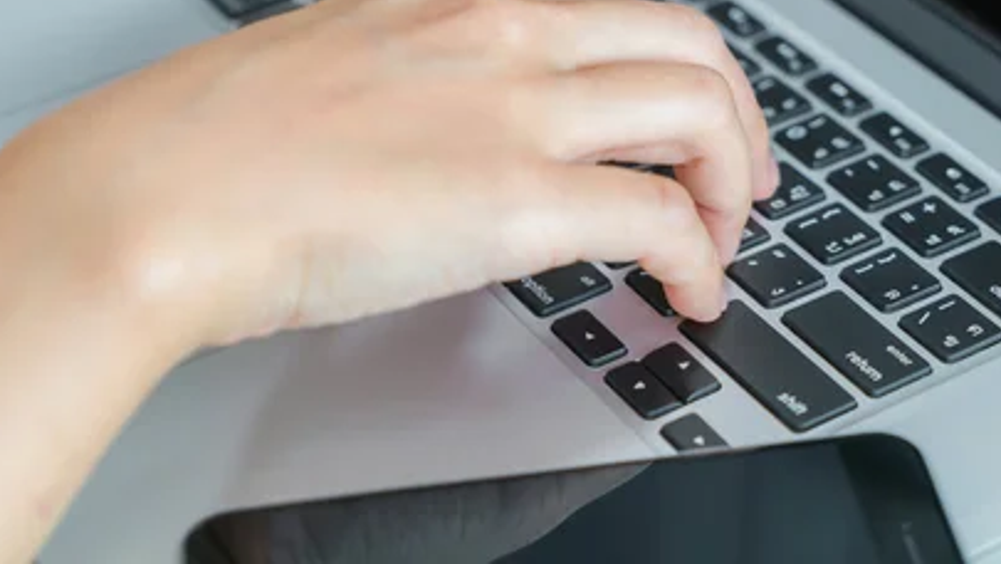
- For this image, determine the depth of the laptop keyboard.
- roughly 54.7 cm
- The key cap at (769, 367) is how far from the camera?
- roughly 51.7 cm
